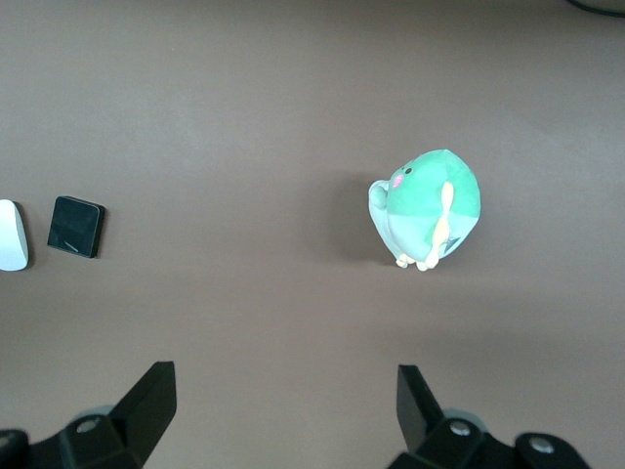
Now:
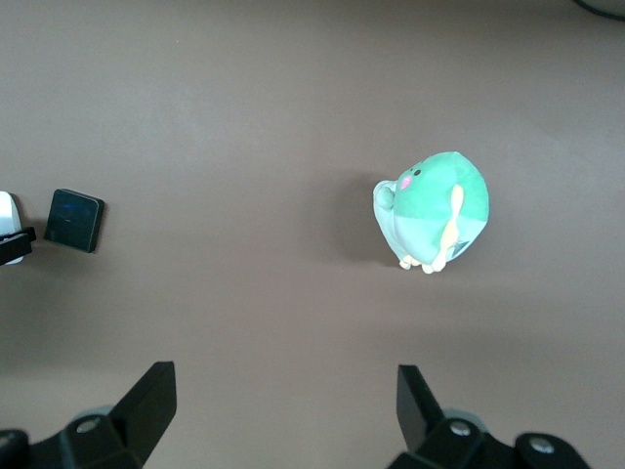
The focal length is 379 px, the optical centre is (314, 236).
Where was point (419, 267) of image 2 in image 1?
[414, 264]
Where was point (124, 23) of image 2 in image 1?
[121, 33]
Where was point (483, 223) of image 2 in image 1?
[475, 219]
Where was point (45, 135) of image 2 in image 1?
[46, 144]
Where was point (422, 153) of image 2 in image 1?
[415, 152]
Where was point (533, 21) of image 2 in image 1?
[523, 18]
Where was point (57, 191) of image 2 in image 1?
[58, 199]
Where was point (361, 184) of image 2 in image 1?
[357, 184]
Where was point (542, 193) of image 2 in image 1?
[537, 189]
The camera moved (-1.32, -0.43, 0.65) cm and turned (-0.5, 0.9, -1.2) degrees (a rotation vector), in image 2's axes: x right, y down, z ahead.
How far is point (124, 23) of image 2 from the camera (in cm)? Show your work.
In image 1: (121, 33)
Lens distortion: small
Corrected for the turn = (121, 33) rotated by (0.5, -0.9, 1.2) degrees = (117, 23)
Parallax in x = 117 - 124 = -7 px, too small to triangulate
Depth by eye ≈ 55.6 cm
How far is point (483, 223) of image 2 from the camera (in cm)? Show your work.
In image 1: (475, 219)
Lens distortion: small
Corrected for the turn = (475, 219) rotated by (0.5, -0.9, 1.2) degrees = (468, 219)
Parallax in x = 468 - 483 = -15 px
Pixels from centre = 468 - 314 = 154 px
Depth = (focal length * move right - pixels from centre * move ahead) / parallax = (379 * (-1.32) - 154 * 0.65) / (-15) = (-500.28 - 100.1) / (-15) = -600.38 / (-15) = 40.0 cm
